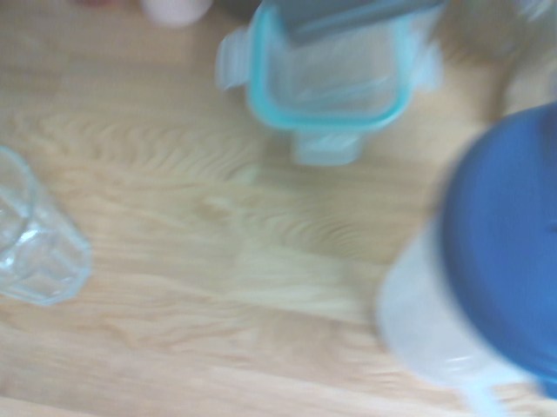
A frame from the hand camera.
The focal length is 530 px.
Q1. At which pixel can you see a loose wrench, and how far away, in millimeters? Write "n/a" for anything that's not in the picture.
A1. n/a

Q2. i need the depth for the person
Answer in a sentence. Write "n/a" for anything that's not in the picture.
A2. n/a

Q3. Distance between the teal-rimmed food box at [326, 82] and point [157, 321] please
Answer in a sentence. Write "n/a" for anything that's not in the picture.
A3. They're about 234 mm apart.

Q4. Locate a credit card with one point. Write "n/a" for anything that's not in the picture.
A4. n/a

